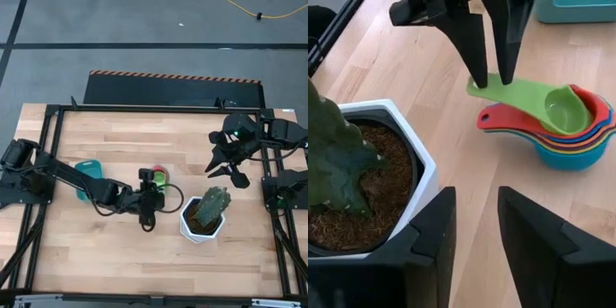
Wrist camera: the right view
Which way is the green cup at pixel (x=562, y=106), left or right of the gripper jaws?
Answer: Going by the photo, right.
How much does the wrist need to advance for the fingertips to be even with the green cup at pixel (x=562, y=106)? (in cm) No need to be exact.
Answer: 19 cm.
